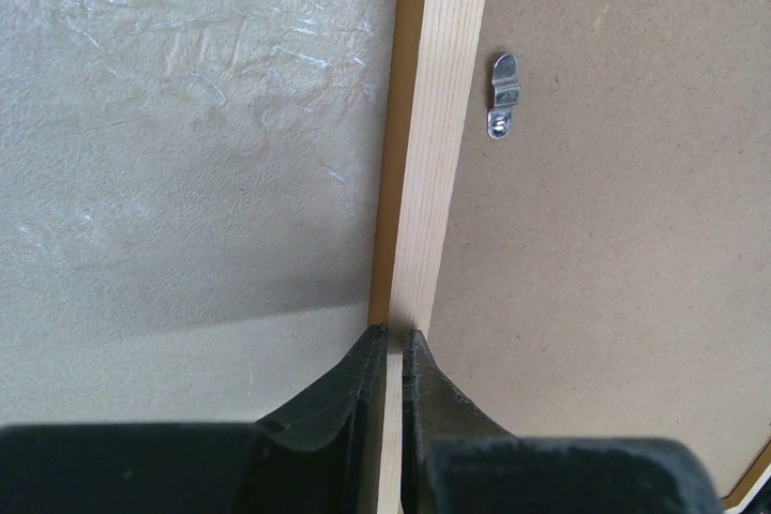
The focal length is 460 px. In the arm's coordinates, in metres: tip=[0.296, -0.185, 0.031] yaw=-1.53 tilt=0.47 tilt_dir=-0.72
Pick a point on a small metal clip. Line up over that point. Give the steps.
Small metal clip: at (505, 86)
Spot straight below the gripper: (382, 309)
Error right in the picture ≈ 0.034 m
Error up in the picture ≈ 0.075 m
Picture right, in the arm's axes = (cos(yaw), sin(yaw)) = (cos(-1.53), sin(-1.53)) = (0.041, -0.999)
Picture up, in the arm's axes = (-sin(yaw), cos(yaw)) = (0.999, 0.041)
Move = error right × picture right + error up × picture up = 0.034 × (0.041, -0.999) + 0.075 × (0.999, 0.041) = (0.076, -0.031) m
Target = tip + move = (0.296, -0.185) + (0.076, -0.031) = (0.372, -0.216) m
Distance to move = √(0.076² + (-0.031)²) = 0.082 m
Lined up before moving (within 0.02 m)? 0.082 ≥ 0.02, so no
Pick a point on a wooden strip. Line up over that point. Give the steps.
Wooden strip: at (749, 481)
Spot straight below the gripper: (382, 309)
Error right in the picture ≈ 0.298 m
Error up in the picture ≈ -0.234 m
Picture right, in the arm's axes = (cos(yaw), sin(yaw)) = (cos(-1.53), sin(-1.53)) = (0.041, -0.999)
Picture up, in the arm's axes = (-sin(yaw), cos(yaw)) = (0.999, 0.041)
Move = error right × picture right + error up × picture up = 0.298 × (0.041, -0.999) + (-0.234) × (0.999, 0.041) = (-0.222, -0.307) m
Target = tip + move = (0.296, -0.185) + (-0.222, -0.307) = (0.074, -0.492) m
Distance to move = √((-0.222)² + (-0.307)²) = 0.379 m
Lined up before moving (within 0.02 m)? 0.379 ≥ 0.02, so no
